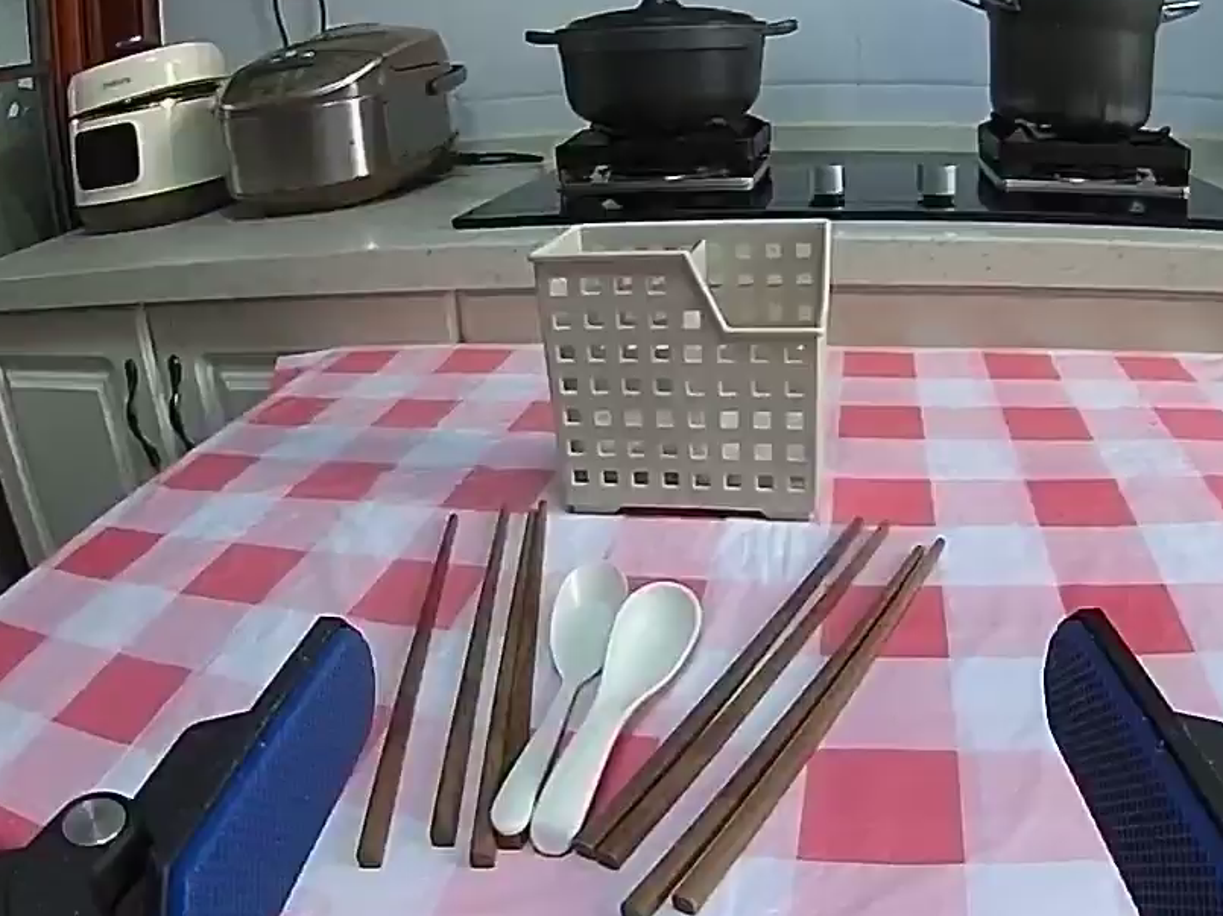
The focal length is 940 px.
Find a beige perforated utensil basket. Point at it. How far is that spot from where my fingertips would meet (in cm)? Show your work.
Where the fingertips would meet: at (718, 641), depth ≈ 12.9 cm
Beige perforated utensil basket: at (684, 334), depth ≈ 46.9 cm
Forward = object depth - fingertip depth = 46.9 - 12.9 = 34.0 cm
Right of the fingertips ≈ -1.4 cm
Down from the fingertips ≈ -6.1 cm
Distance = √(forward² + right² + down²) = √(34.0² + (-1.4)² + (-6.1)²) = 34.6 cm
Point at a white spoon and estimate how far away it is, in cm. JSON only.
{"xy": [658, 623], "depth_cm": 39.1}
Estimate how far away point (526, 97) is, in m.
1.331
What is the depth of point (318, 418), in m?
0.677
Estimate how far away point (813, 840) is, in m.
0.288
